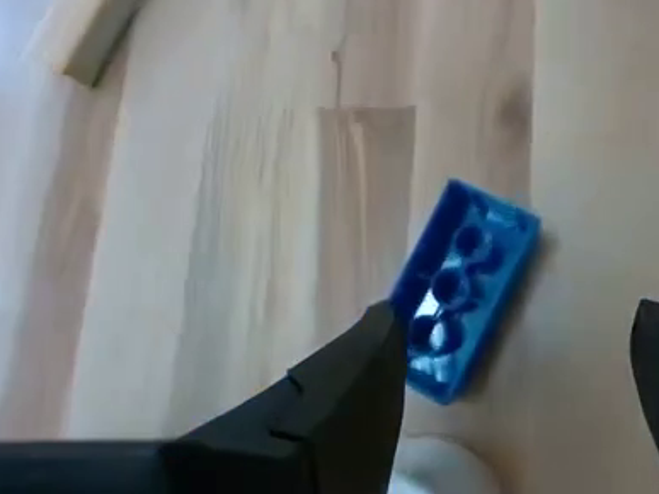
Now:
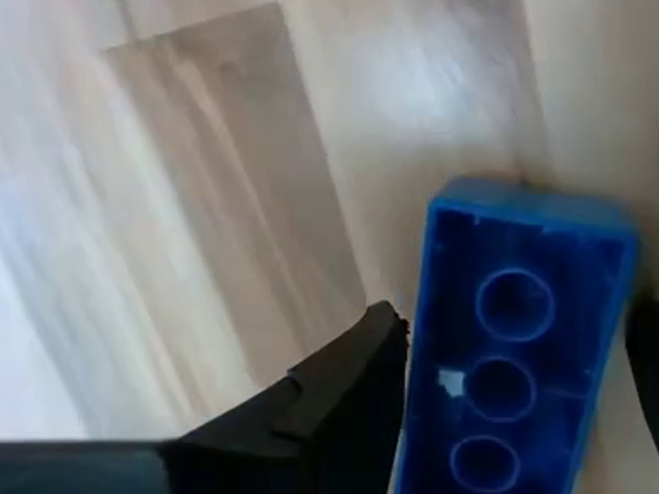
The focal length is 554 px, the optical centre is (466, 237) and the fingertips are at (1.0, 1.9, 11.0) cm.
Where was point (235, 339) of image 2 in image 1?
[314, 309]
